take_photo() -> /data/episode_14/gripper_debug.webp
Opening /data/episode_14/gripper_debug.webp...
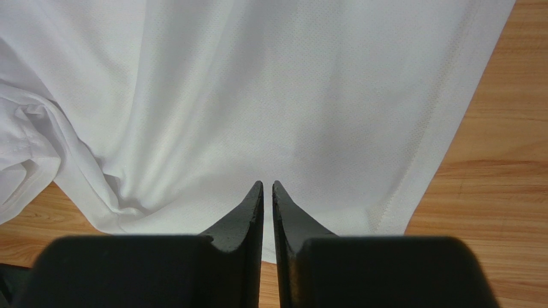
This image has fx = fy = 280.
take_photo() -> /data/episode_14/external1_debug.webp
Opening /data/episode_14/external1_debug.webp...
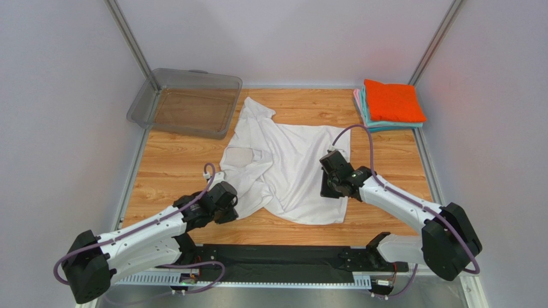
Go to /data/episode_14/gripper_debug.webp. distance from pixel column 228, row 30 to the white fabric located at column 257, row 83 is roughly 3.6 cm
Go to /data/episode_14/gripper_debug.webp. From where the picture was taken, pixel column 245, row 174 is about 20.4 cm away.
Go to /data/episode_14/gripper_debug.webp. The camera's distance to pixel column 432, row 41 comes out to 14.6 cm.
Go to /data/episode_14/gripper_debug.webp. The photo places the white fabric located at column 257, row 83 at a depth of 17.5 cm.
